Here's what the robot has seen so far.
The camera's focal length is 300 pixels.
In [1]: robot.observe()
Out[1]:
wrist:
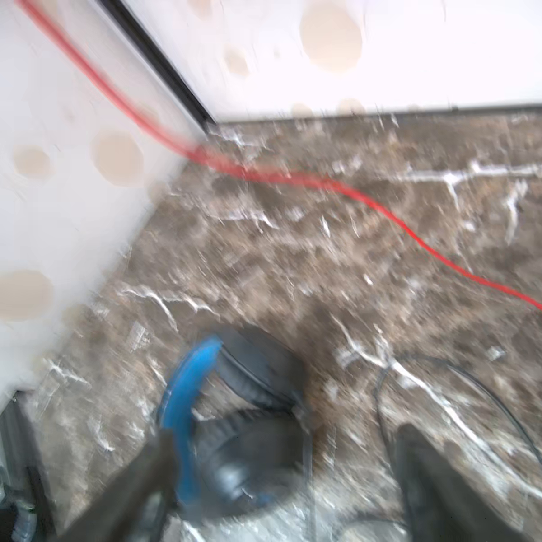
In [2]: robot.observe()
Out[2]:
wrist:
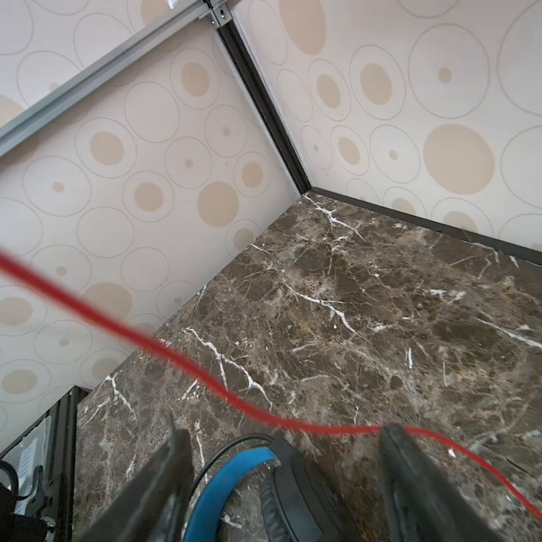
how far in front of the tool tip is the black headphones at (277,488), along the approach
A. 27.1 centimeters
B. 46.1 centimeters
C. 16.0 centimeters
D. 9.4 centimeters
D.
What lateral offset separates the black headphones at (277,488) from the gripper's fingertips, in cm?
0.7 centimeters to the left.
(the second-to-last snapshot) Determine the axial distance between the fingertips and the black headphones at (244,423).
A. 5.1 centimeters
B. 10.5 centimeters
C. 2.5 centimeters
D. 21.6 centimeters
B.
